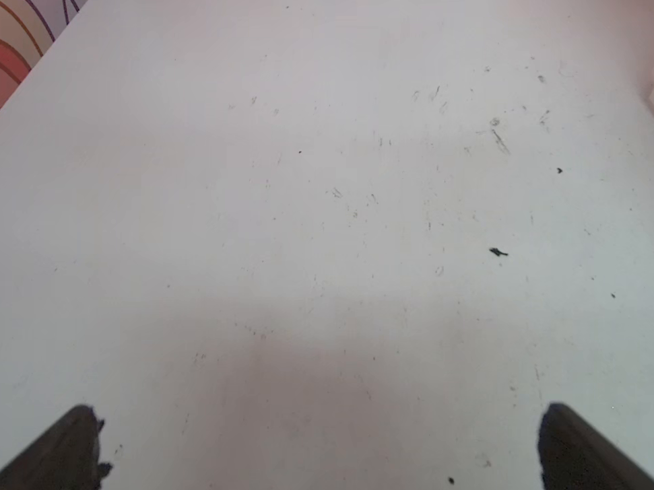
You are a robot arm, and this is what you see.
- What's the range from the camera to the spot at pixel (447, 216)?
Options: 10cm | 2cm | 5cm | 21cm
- 21cm
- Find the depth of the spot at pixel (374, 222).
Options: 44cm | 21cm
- 21cm
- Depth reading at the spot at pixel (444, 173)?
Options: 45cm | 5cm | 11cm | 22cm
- 22cm
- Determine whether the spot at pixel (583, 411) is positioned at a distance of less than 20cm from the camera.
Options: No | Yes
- Yes
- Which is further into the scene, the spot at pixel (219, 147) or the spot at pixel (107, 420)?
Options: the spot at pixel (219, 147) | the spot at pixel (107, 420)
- the spot at pixel (219, 147)
